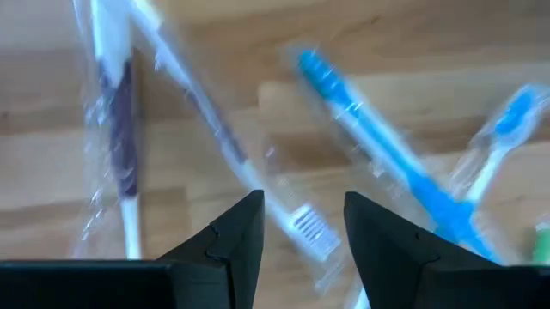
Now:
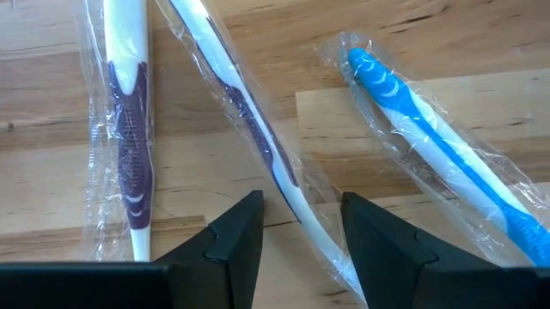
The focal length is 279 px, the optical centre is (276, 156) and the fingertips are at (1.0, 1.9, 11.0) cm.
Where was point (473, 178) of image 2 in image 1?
[389, 151]
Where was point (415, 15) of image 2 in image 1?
[352, 25]
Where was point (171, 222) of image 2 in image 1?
[155, 193]
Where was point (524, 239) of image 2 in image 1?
[421, 194]
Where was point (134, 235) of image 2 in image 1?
[125, 205]
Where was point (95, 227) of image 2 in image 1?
[89, 200]
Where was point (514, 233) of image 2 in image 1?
[414, 190]
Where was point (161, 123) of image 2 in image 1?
[144, 111]
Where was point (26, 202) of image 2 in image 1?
[23, 180]
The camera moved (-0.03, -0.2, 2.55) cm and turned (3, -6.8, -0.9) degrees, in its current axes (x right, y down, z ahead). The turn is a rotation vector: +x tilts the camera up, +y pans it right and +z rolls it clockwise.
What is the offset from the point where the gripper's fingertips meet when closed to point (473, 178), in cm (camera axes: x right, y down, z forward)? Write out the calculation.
In image 1: (389, 151)
Lens distortion: small
Corrected for the turn = (389, 151) rotated by (-3, 6.8, 0.9) degrees = (430, 168)
Disparity in x = 430 - 473 = -43 px
Pixels from centre = 430 - 276 = 154 px
Depth = (focal length * move right - pixels from centre * move ahead) / disparity = (279 * (-0.03) - 154 * 2.55) / (-43) = (-8.37 - 392.7) / (-43) = -401.07 / (-43) = 9.3 cm
Right of the camera = (x - centre x) * depth / focal length = (473 - 276) * 9.3 / 279 = 6.6 cm
Down from the camera = (y - centre y) * depth / focal length = (178 - 156) * 9.3 / 279 = 0.7 cm
Offset = (right, down, depth) - fingertips = (6.6, 0.7, 9.3) - (1.0, 1.9, 11.0) = (5.6, -1.2, -1.7) cm
Is that point where the fingertips would close? no
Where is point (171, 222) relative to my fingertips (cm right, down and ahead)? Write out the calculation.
In image 1: (155, 193)
Lens distortion: small
Corrected for the turn = (155, 193) rotated by (-3, 6.8, 0.9) degrees = (191, 204)
Disparity in x = 191 - 171 = 20 px
Pixels from centre = 191 - 276 = -85 px
Depth = (focal length * move right - pixels from centre * move ahead) / disparity = (279 * (-0.03) - (-85) * 2.55) / 20 = (-8.37 - (-216.75)) / 20 = 208.38 / 20 = 10.4 cm
Right of the camera = (x - centre x) * depth / focal length = (171 - 276) * 10.4 / 279 = -3.9 cm
Down from the camera = (y - centre y) * depth / focal length = (222 - 156) * 10.4 / 279 = 2.5 cm
Offset = (right, down, depth) - fingertips = (-3.9, 2.5, 10.4) - (1.0, 1.9, 11.0) = (-4.9, 0.6, -0.6) cm
Is that point where the fingertips would close? maybe
